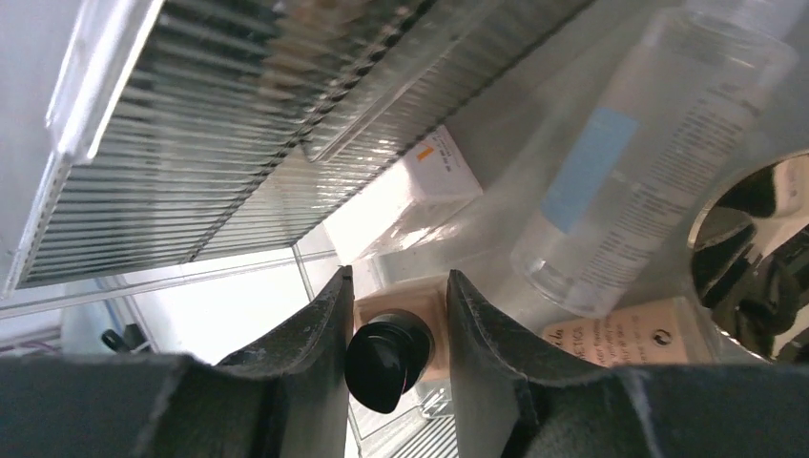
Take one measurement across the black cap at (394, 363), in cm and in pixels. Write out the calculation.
True size ≈ 2.0 cm
Endpoints: (356, 334), (416, 381)
Size in the image = √((416 - 356)² + (381 - 334)²) = 76 px
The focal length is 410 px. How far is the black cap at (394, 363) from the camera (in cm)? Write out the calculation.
Distance from the camera = focal length · true size / size in the image = 410 · 2.0 / 76 = 10.8 cm
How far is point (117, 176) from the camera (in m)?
0.096
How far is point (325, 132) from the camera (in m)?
0.114
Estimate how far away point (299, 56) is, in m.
0.087
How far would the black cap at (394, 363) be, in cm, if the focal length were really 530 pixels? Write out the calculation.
Distance from the camera = focal length · true size / size in the image = 530 · 2.0 / 76 = 13.9 cm
